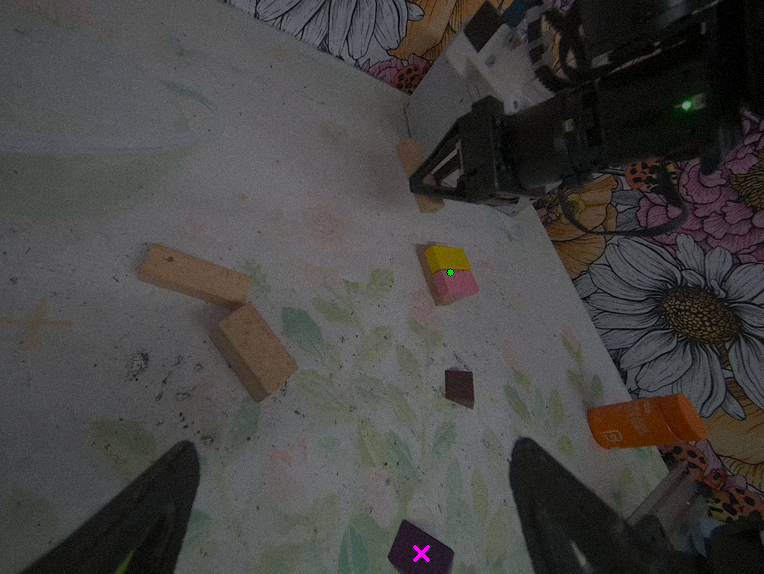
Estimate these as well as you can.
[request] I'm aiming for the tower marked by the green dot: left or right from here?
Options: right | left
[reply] right
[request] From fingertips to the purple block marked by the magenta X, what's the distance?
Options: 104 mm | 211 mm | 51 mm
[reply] 211 mm
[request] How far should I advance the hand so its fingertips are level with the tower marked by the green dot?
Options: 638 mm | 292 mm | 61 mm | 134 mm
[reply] 292 mm
